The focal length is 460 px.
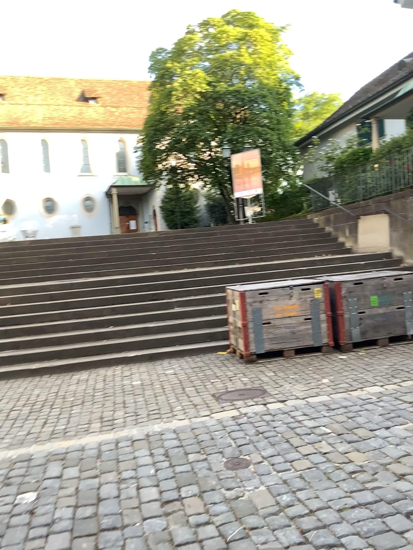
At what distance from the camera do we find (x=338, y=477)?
2773 millimetres

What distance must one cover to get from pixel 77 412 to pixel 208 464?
191cm

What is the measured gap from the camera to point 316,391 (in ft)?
14.8

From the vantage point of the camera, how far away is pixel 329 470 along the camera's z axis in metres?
2.87

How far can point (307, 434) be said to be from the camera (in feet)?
11.4

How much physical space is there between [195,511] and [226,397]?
2.05 meters

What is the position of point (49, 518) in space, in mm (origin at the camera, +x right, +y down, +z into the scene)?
(-894, 1426, 2619)

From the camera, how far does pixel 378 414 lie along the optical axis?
12.2ft

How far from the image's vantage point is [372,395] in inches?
166

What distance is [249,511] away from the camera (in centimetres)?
251

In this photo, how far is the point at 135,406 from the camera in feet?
15.0

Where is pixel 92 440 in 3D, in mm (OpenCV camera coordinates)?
(-942, 1430, 3811)

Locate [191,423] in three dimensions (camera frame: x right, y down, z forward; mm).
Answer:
(-123, 1345, 3982)

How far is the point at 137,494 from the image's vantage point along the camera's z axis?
2811 mm
